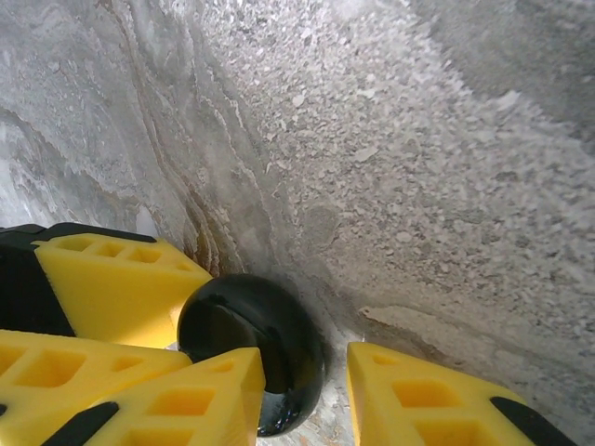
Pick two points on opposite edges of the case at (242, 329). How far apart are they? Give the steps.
Physical size ≈ 4.7 cm
Opposite edges: (203, 286), (314, 407)
Size in pixels = √((314 - 203)² + (407 - 286)²) = 164 px
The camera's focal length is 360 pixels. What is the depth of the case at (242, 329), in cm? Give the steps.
Distance = focal length · physical size / size in pixels = 360 · 4.7 / 164 = 10.3 cm
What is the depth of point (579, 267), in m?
0.060
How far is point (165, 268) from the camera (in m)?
0.122
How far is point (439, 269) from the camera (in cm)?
7.7
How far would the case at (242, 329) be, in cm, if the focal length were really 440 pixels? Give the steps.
Distance = focal length · physical size / size in pixels = 440 · 4.7 / 164 = 12.6 cm
